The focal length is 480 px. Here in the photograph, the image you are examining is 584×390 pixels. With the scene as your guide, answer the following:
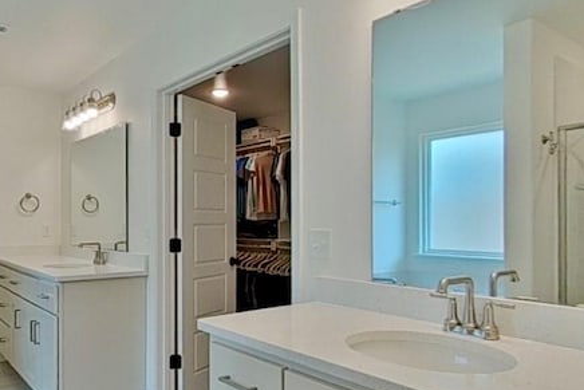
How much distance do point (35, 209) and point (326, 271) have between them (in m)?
3.34

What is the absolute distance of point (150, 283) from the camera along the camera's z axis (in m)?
2.91

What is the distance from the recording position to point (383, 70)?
1.81 m

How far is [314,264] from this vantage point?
1908mm

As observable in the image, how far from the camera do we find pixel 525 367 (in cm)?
108

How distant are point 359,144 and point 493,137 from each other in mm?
475

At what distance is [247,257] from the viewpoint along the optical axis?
454 cm

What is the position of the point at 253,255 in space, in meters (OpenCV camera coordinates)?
(-0.37, 0.57, 4.51)

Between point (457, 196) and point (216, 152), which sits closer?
point (457, 196)

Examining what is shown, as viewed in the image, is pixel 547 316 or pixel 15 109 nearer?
pixel 547 316

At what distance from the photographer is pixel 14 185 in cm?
404

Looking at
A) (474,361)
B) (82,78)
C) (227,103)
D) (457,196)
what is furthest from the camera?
(227,103)

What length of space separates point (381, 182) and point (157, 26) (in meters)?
1.83

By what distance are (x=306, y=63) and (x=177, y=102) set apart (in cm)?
126

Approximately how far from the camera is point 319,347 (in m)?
1.21

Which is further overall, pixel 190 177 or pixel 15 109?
pixel 15 109

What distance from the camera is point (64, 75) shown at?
3.77 meters

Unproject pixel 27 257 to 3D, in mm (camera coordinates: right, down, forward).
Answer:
(-2228, 528, 3856)

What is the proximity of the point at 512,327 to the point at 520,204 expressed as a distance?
351mm

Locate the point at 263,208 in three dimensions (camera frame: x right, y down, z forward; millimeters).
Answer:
(-262, 122, 4271)

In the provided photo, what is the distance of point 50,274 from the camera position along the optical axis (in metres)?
2.70

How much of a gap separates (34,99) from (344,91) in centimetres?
344

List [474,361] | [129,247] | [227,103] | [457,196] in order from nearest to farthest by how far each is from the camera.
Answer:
1. [474,361]
2. [457,196]
3. [129,247]
4. [227,103]
